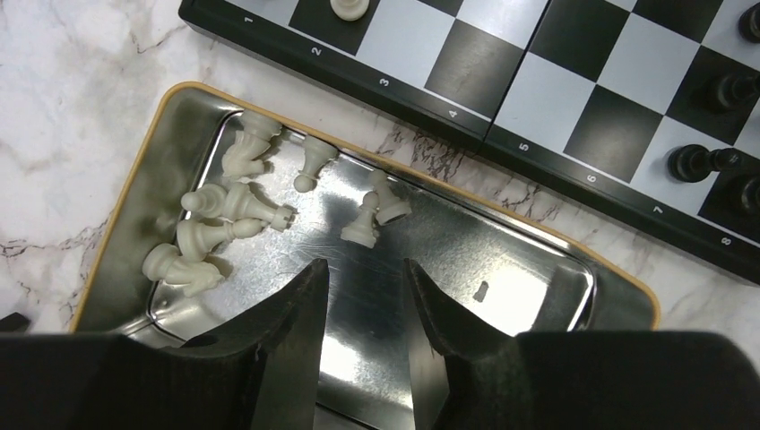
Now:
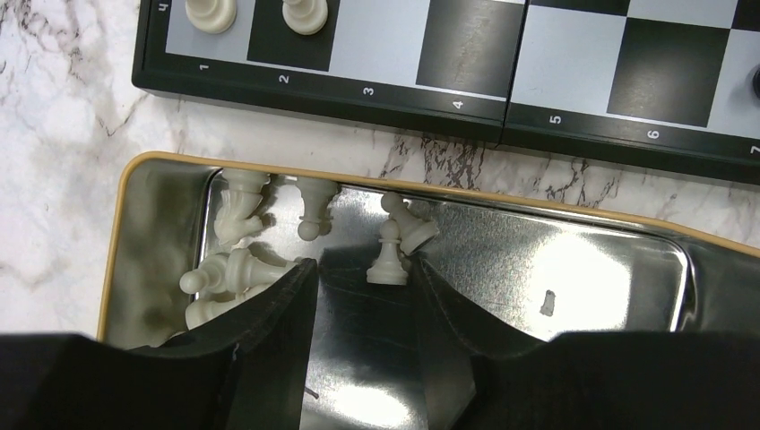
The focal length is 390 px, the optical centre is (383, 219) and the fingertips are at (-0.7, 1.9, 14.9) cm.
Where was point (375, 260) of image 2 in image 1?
[352, 222]
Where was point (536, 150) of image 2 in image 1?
[504, 167]
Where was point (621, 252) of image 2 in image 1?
[546, 264]
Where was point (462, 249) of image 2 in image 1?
[425, 231]
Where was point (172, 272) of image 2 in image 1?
[173, 189]
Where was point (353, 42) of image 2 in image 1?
[382, 38]
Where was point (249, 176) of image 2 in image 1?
[264, 125]
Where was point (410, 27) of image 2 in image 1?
[431, 39]
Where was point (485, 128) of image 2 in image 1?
[469, 138]
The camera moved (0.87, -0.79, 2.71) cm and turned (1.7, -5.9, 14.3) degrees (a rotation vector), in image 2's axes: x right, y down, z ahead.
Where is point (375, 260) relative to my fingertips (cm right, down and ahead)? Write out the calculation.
In image 1: (352, 222)
Lens distortion: small
Corrected for the turn = (352, 222) rotated by (-1.7, 5.9, -14.3) degrees = (395, 236)
Parallax in y = 236 - 260 = -24 px
Pixels from centre = 236 - 219 = 17 px
Depth = (focal length * move down - pixels from centre * move ahead) / parallax = (390 * (-0.79) - 17 * 2.71) / (-24) = (-308.1 - 46.07) / (-24) = -354.17 / (-24) = 14.8 cm
Right of the camera = (x - centre x) * depth / focal length = (375 - 383) * 14.8 / 390 = -0.3 cm
Down from the camera = (y - centre y) * depth / focal length = (260 - 219) * 14.8 / 390 = 1.6 cm
Offset = (right, down, depth) - fingertips = (-0.3, 1.6, 14.8) - (-0.7, 1.9, 14.9) = (0.4, -0.3, -0.1) cm
Between the fingers? yes
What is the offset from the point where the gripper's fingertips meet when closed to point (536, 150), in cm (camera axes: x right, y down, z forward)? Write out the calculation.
In image 1: (504, 167)
Lens distortion: small
Corrected for the turn = (504, 167) rotated by (-1.7, 5.9, -14.3) degrees = (533, 143)
Parallax in y = 143 - 150 = -7 px, too small to triangulate
Depth by eye ≈ 13.5 cm
Right of the camera = (x - centre x) * depth / focal length = (536 - 383) * 13.5 / 390 = 5.3 cm
Down from the camera = (y - centre y) * depth / focal length = (150 - 219) * 13.5 / 390 = -2.4 cm
Offset = (right, down, depth) - fingertips = (5.3, -2.4, 13.5) - (-0.7, 1.9, 14.9) = (6.0, -4.3, -1.4) cm
Between the fingers? no
